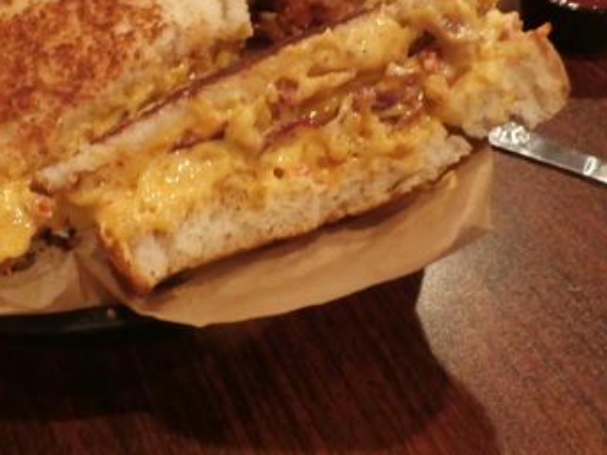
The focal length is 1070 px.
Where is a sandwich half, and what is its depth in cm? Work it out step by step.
Location: (307, 129)
Opposite edges: (53, 224), (546, 34)
Span in the image = √((546 − 53)² + (224 − 34)²) = 528 px
Actual span ≈ 16.5 cm
Depth = focal length × actual span / span in the image = 1070 × 16.5 / 528 = 33.4 cm
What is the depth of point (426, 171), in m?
0.335
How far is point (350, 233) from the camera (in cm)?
33.6
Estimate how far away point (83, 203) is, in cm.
32.9
